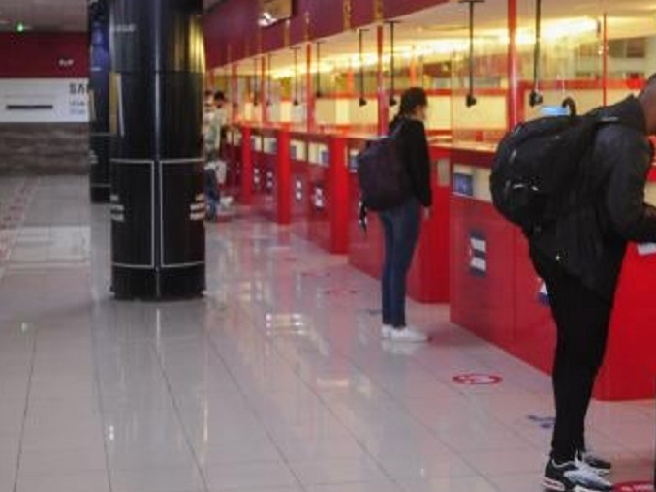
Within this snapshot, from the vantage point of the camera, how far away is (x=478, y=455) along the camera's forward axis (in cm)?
516

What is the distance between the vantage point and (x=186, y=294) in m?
9.28

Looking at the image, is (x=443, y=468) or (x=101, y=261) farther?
(x=101, y=261)

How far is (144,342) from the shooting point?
25.1 feet

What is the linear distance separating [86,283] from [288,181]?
4.81 meters

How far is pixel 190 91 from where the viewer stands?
9173mm

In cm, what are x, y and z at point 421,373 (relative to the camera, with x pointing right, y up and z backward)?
(48, -66, -671)

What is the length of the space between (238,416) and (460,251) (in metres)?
2.64

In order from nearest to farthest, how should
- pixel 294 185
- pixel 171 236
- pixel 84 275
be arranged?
pixel 171 236
pixel 84 275
pixel 294 185

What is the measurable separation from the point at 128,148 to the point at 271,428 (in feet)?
13.0

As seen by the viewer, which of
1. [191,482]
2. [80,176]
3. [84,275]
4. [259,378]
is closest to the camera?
[191,482]

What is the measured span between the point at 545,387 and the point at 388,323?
56.8 inches

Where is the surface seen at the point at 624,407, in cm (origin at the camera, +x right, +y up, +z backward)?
(135, -73, -595)

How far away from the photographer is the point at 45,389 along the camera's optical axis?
6.41m

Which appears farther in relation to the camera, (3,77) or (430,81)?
(3,77)

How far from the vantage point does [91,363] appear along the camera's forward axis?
7052mm

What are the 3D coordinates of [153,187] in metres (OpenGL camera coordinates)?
(-1.23, 0.41, -9.09)

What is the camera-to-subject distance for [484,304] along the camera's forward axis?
765cm

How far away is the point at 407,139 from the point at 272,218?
328 inches

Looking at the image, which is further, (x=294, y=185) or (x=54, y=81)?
(x=54, y=81)

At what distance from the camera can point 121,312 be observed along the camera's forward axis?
8801 mm

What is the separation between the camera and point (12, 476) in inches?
192

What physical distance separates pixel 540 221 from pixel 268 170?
38.2 ft
